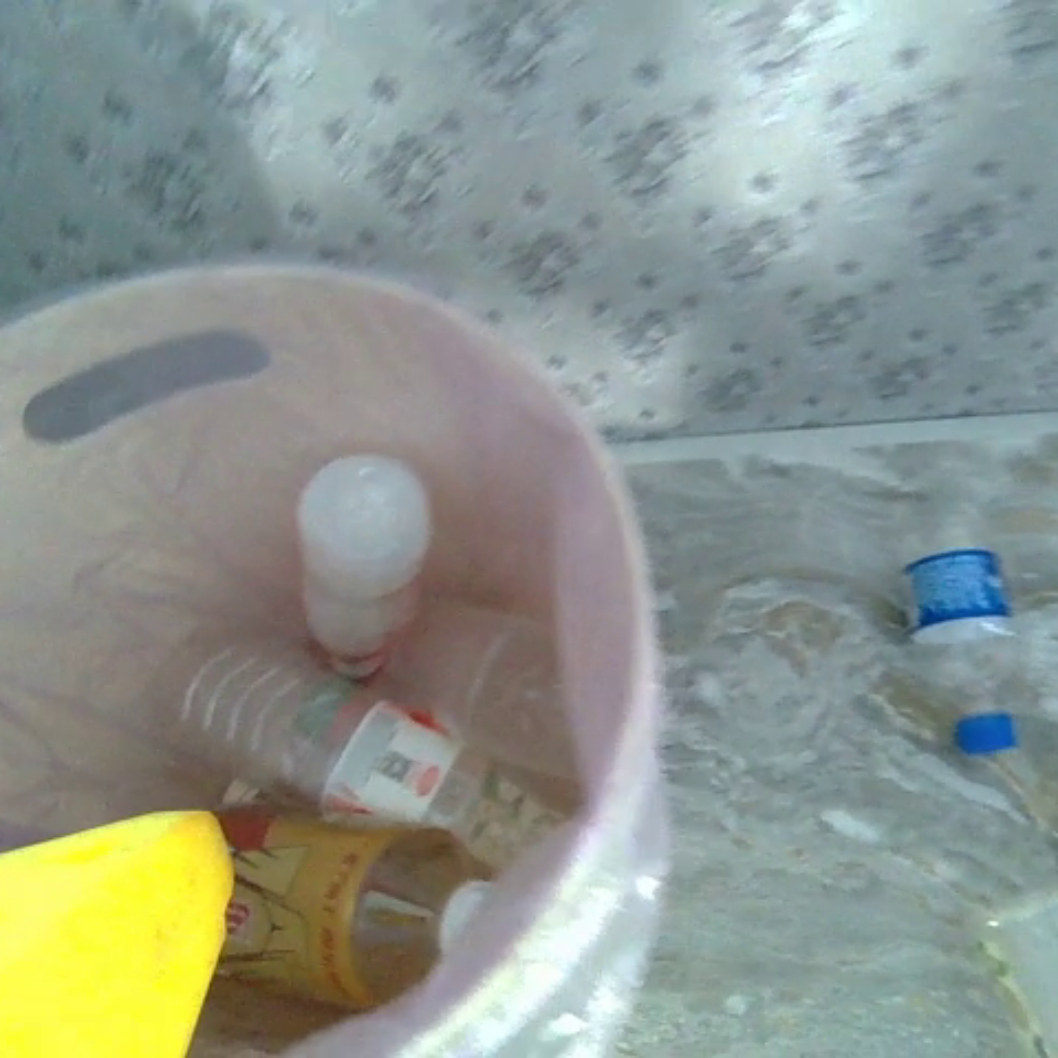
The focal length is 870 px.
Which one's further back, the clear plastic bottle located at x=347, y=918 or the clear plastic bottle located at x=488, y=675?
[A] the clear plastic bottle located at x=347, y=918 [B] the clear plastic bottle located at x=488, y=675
B
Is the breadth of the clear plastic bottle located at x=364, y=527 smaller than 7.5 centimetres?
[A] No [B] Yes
B
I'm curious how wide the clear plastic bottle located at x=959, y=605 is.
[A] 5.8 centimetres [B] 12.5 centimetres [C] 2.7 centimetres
A
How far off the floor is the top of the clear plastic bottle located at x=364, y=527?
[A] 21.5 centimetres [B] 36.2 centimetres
A
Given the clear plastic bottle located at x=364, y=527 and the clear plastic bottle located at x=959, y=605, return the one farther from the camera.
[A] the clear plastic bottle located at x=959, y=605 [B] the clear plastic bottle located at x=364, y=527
A
